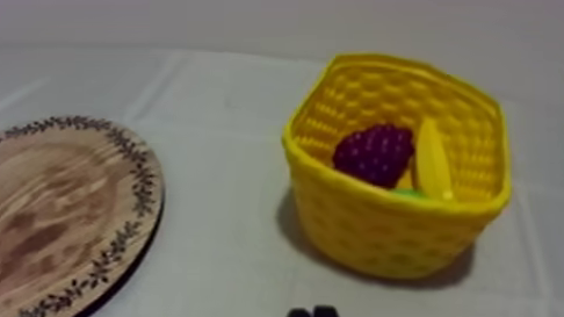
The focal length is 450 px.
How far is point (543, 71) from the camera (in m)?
0.604
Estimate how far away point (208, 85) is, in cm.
55.1
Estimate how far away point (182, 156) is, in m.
0.445
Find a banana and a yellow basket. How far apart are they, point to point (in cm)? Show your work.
Banana: at (435, 157), depth ~ 44.1 cm
Yellow basket: at (390, 227), depth ~ 31.1 cm
Offset in the image plane ~ 9.3 cm
Depth offset = 44.1 - 31.1 = 13.0 cm
Distance = sqrt(offset in the image plane**2 + depth offset**2) = sqrt(9.3**2 + 13.0**2) = 16.0 cm
